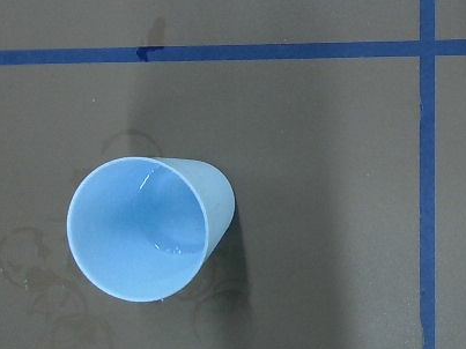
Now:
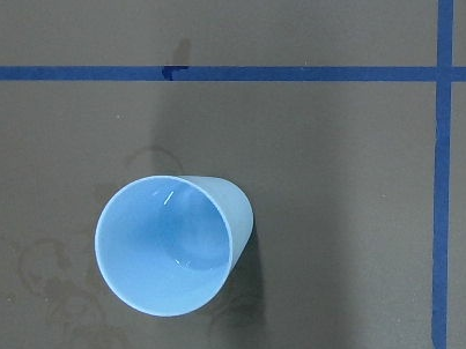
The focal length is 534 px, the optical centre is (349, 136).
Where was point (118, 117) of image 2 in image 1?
[94, 100]
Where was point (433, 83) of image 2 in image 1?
[416, 58]
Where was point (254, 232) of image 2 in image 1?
[237, 215]
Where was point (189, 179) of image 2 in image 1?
[163, 161]
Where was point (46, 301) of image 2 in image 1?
[27, 290]
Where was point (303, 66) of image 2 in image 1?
[282, 43]
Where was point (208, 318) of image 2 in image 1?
[192, 304]
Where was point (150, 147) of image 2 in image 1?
[127, 130]
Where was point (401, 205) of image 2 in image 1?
[386, 184]
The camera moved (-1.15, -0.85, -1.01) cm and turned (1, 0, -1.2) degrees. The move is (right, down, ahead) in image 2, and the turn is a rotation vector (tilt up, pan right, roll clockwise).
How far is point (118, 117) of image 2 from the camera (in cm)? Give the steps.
Match in image 1: (94, 100)
Lens distortion: small
Without the rotation = (94, 100) rotated by (-1, 0, 1.2) degrees = (95, 104)
Parallax in x = 95 - 118 = -23 px
Pixels from centre = 95 - 349 = -254 px
Depth = (focal length * move right - pixels from centre * move ahead) / parallax = (534 * (-1.15) - (-254) * (-1.01)) / (-23) = (-614.1 - 256.54) / (-23) = -870.64 / (-23) = 37.9 cm
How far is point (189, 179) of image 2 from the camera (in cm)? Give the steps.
Match in image 1: (163, 161)
Lens distortion: small
Without the rotation = (163, 161) rotated by (-1, 0, 1.2) degrees = (162, 166)
Parallax in x = 162 - 189 = -27 px
Pixels from centre = 162 - 349 = -187 px
Depth = (focal length * move right - pixels from centre * move ahead) / parallax = (534 * (-1.15) - (-187) * (-1.01)) / (-27) = (-614.1 - 188.87) / (-27) = -802.97 / (-27) = 29.7 cm
